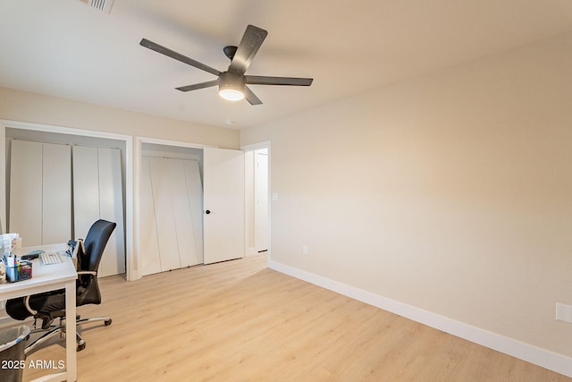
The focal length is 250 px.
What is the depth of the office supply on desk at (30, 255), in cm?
222.3
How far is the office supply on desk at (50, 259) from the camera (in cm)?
216.4
